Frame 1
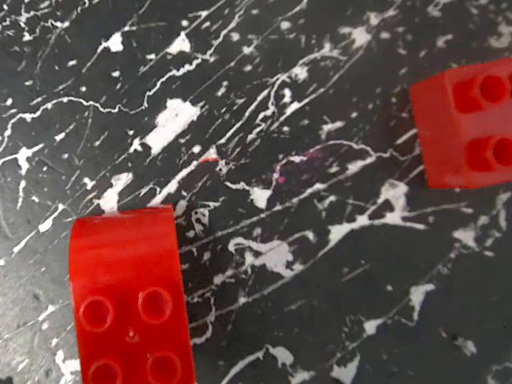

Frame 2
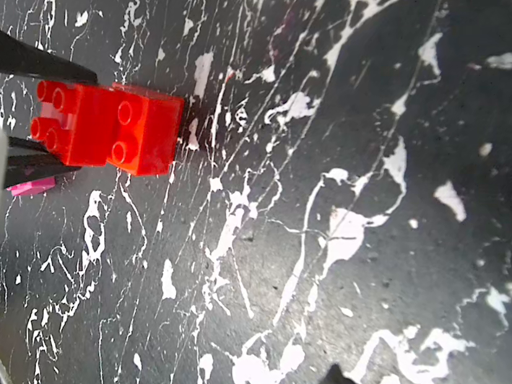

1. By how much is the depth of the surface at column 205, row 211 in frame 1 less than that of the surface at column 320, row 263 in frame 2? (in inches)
1.3 in
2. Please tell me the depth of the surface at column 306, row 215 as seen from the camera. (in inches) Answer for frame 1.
5.6 in
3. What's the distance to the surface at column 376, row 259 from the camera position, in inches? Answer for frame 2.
6.2 in
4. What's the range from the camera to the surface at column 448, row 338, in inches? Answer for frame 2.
5.8 in
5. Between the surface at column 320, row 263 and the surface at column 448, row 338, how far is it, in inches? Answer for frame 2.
1.7 in
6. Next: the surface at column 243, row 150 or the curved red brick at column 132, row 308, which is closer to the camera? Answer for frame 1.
the curved red brick at column 132, row 308
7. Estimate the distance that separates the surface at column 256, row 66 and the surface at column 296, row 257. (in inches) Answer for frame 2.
3.0 in
